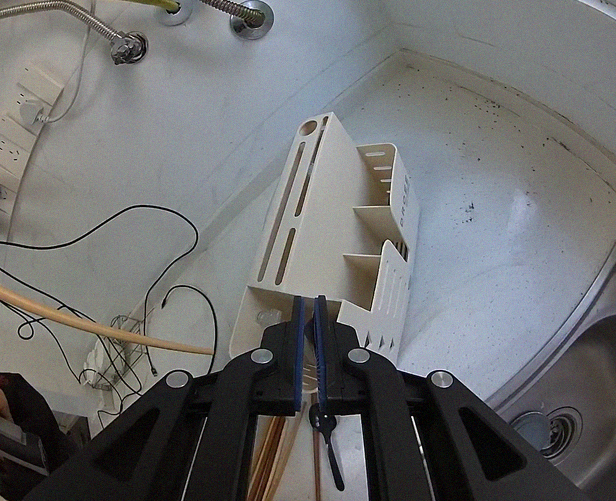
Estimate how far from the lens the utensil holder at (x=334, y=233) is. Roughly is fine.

22cm

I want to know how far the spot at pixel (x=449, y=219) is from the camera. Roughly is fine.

29cm

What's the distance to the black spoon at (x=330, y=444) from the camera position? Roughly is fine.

26cm

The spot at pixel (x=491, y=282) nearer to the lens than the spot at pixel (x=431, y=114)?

yep

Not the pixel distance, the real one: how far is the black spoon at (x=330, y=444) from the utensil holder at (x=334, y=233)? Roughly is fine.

25cm

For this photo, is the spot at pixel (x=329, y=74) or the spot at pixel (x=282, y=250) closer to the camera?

the spot at pixel (x=282, y=250)

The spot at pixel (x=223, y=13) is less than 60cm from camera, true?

yep

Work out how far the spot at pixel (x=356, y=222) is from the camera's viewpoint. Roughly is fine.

24cm

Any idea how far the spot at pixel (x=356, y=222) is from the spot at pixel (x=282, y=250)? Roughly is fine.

9cm

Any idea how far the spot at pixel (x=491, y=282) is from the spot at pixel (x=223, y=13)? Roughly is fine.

48cm

